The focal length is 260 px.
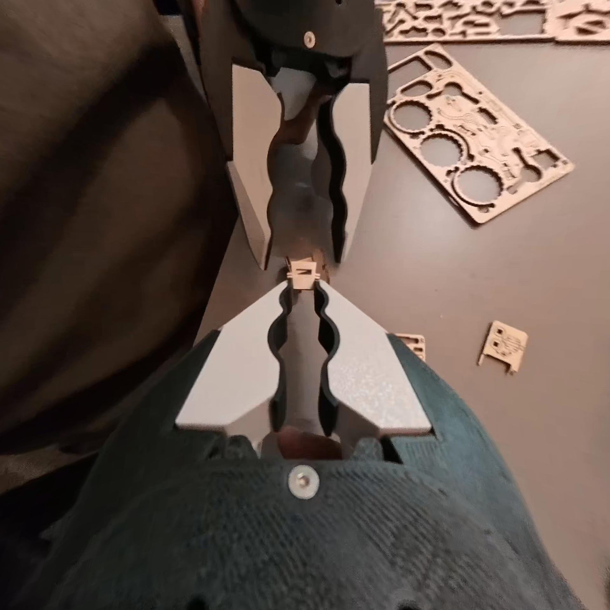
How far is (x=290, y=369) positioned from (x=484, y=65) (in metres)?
0.313

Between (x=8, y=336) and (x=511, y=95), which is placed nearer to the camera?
(x=8, y=336)

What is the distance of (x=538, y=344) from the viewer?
16.7 centimetres

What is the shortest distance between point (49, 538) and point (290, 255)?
0.754 ft

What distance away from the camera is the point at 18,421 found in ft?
0.525

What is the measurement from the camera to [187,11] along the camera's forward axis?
0.160 m

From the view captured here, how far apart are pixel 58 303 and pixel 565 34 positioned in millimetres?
447

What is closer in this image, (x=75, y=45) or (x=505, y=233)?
(x=75, y=45)

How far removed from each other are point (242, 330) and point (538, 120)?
0.292 m

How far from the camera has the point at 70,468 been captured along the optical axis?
0.257 metres

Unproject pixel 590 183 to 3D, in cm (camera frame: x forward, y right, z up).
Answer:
(19.3, 21.5, 9.2)

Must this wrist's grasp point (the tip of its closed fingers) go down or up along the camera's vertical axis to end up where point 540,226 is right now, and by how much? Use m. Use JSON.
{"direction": "up", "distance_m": 0.043}

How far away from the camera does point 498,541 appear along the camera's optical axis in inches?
1.68

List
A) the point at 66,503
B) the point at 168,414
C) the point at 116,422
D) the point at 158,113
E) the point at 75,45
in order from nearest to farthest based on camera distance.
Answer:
the point at 168,414 < the point at 75,45 < the point at 158,113 < the point at 116,422 < the point at 66,503

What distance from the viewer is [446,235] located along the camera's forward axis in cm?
19.1

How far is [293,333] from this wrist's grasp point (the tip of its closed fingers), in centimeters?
4.5

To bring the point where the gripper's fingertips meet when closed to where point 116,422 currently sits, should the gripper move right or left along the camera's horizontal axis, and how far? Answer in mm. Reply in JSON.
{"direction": "left", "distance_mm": 156}

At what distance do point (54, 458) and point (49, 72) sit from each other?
504 millimetres

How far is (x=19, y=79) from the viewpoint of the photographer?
117 mm

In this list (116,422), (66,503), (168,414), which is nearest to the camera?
(168,414)

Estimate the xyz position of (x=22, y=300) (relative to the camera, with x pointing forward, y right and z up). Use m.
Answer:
(0.135, -0.149, 0.002)

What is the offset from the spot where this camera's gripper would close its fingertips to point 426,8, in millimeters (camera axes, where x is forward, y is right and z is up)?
(96, 118, 274)

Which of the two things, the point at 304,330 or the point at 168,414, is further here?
the point at 304,330

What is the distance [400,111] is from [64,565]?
30.4 cm

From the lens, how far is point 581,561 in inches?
5.43

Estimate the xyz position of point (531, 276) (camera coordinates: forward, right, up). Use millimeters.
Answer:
(179, 158, 20)

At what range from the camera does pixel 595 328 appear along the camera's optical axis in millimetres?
167
